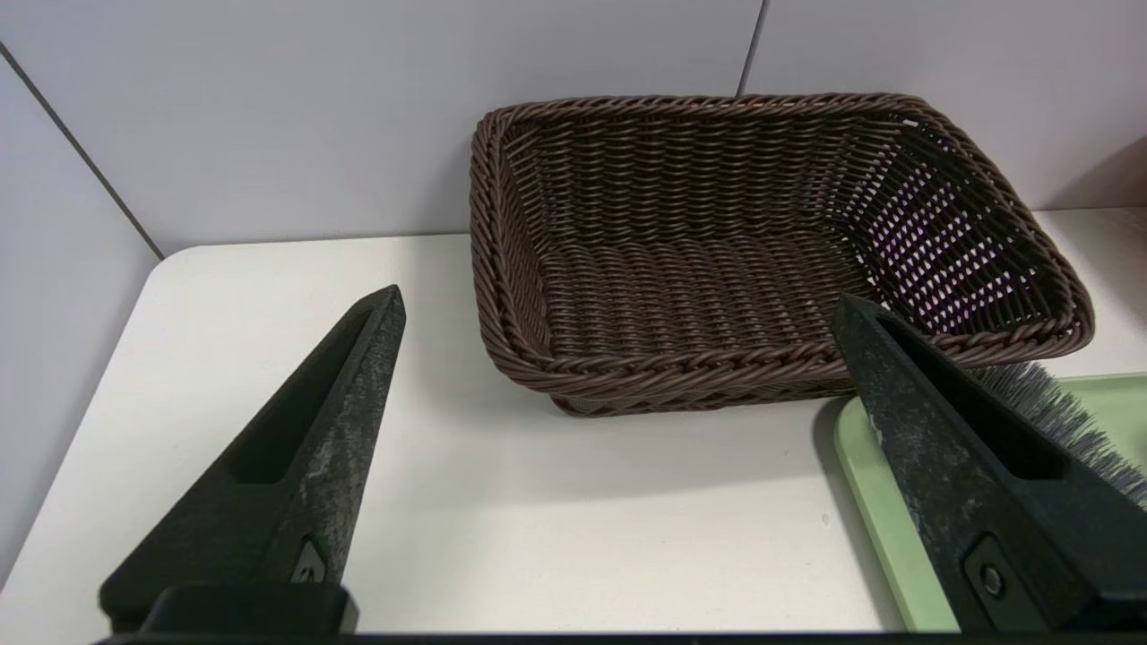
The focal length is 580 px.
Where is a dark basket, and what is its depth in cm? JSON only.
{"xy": [686, 216], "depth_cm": 40.6}
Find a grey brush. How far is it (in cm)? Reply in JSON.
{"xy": [1021, 383], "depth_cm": 30.3}
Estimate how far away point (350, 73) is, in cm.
33.0
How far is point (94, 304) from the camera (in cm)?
35.3
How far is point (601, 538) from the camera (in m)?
0.298
